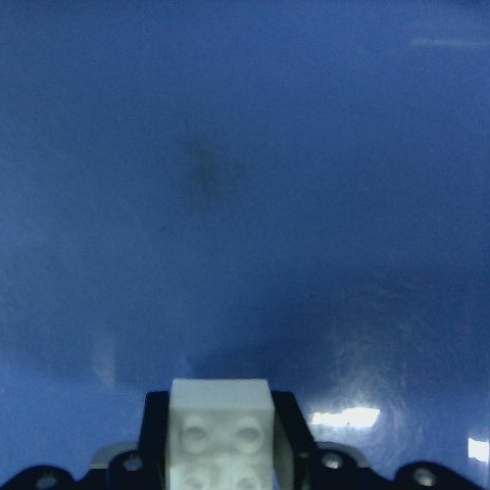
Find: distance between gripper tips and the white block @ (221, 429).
~0.015 m
